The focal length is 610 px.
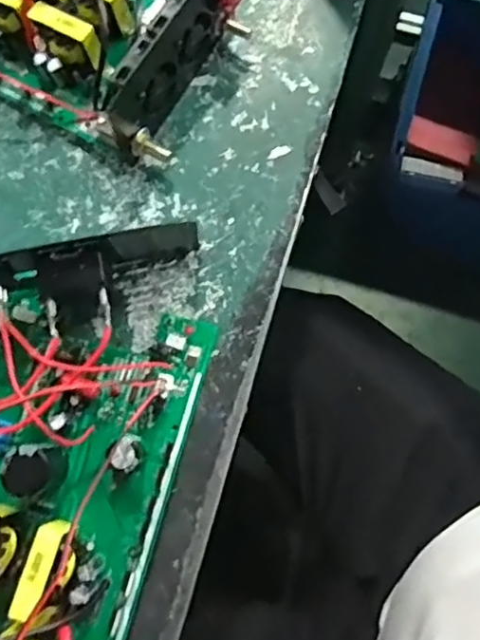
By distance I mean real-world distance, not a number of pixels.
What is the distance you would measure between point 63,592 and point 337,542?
0.890 feet

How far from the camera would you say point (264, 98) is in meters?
0.405

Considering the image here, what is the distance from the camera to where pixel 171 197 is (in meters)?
0.393

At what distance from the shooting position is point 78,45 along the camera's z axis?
1.218 feet

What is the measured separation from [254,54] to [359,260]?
81.8 centimetres

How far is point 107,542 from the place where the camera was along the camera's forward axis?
0.356 meters

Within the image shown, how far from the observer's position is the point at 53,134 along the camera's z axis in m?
0.398

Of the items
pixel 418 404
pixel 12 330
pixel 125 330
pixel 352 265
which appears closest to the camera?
pixel 12 330

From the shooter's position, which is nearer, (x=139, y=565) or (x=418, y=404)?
(x=139, y=565)

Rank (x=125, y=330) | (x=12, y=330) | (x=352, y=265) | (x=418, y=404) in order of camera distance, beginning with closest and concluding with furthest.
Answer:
(x=12, y=330) → (x=125, y=330) → (x=418, y=404) → (x=352, y=265)

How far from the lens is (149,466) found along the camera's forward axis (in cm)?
36.6

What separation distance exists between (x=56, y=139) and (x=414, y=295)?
3.072ft

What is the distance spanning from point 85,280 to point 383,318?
83.2 cm

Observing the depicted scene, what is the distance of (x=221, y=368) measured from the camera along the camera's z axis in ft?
1.243

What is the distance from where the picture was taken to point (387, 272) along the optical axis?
1199 millimetres

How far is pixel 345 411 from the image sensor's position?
0.539m

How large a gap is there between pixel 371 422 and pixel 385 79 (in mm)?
879

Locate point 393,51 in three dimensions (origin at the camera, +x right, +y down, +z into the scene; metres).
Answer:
(0.302, -0.528, 1.149)

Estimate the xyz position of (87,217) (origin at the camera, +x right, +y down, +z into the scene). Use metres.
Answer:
(-0.096, -0.066, 0.390)

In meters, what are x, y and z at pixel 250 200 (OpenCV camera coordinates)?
(0.007, -0.078, 0.394)

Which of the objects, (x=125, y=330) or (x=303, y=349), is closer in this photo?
(x=125, y=330)

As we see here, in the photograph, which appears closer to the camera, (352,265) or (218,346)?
(218,346)

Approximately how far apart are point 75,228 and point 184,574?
8.41 inches
